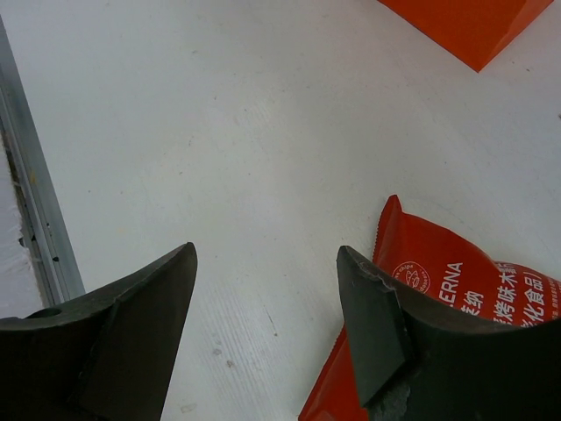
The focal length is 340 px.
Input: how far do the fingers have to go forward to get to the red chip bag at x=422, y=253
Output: 53 mm.
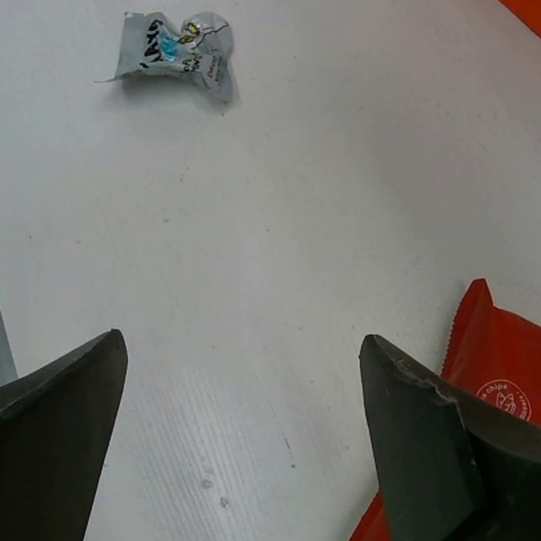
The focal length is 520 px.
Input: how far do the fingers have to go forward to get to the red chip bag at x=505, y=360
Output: 57 mm.
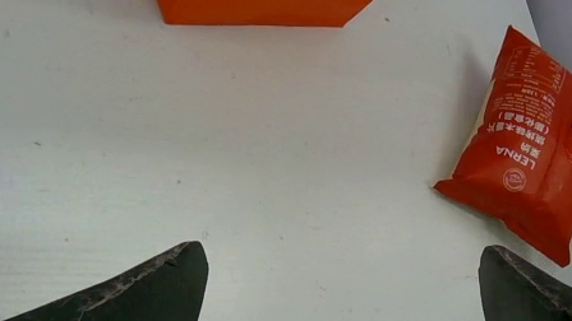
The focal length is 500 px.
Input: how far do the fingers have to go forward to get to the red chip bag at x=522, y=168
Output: 296 mm.
